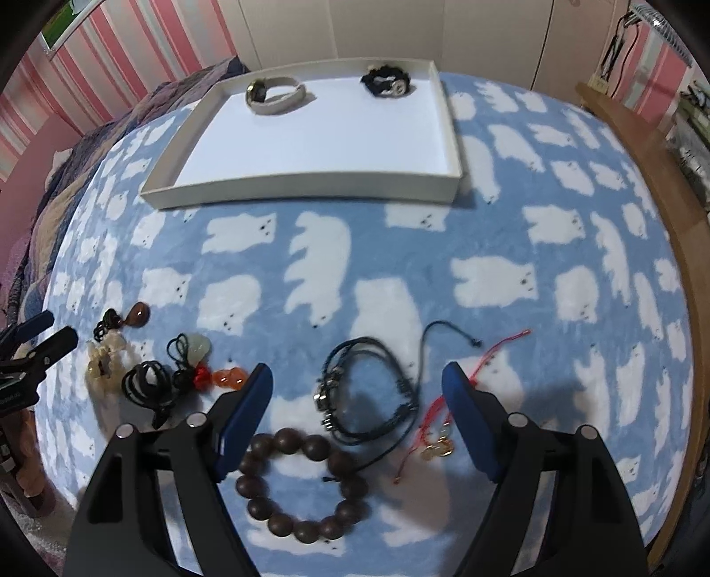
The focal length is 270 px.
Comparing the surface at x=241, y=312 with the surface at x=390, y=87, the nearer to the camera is the surface at x=241, y=312.
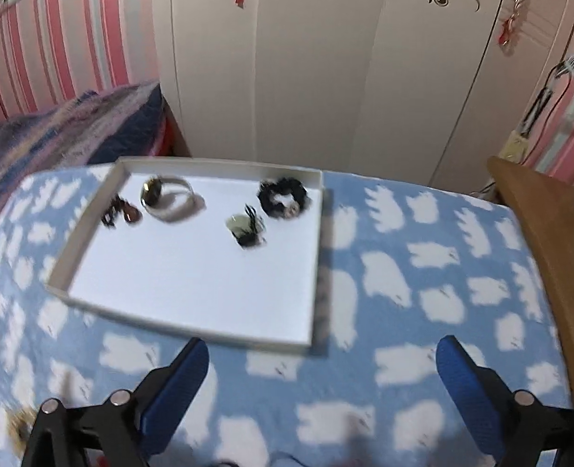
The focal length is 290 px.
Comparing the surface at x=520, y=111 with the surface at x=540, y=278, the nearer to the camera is the surface at x=540, y=278.
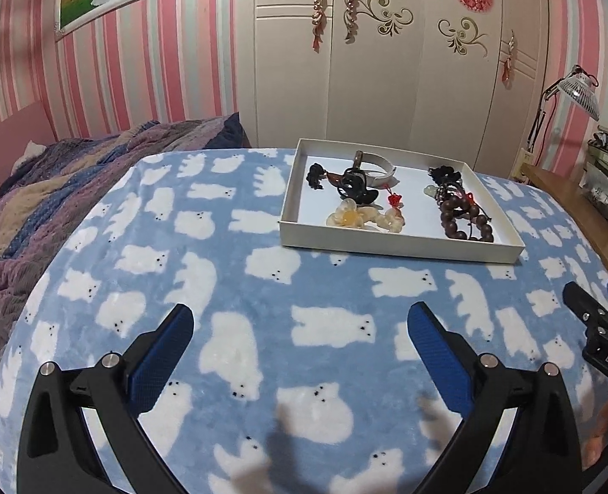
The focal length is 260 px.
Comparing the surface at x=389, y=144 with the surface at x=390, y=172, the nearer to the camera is the surface at x=390, y=172.
